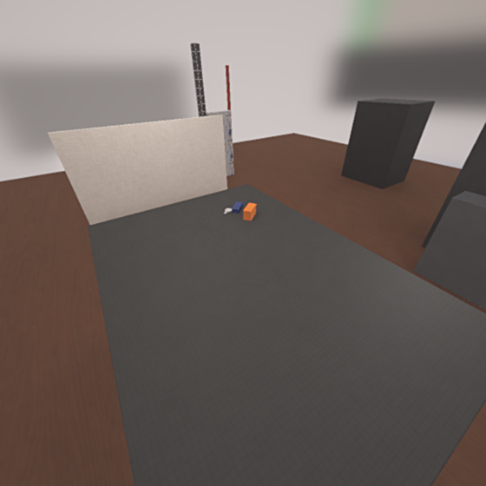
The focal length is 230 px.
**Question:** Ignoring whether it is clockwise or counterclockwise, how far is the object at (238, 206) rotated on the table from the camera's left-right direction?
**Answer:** Roughly 76°.

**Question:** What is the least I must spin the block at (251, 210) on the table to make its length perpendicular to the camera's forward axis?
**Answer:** Roughly 70°.

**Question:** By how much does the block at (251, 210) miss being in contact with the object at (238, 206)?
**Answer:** Roughly 32mm.

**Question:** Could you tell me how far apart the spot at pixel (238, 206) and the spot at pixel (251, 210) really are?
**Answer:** Roughly 92mm.

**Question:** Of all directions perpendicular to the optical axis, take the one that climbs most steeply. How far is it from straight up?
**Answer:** Roughly 35°.

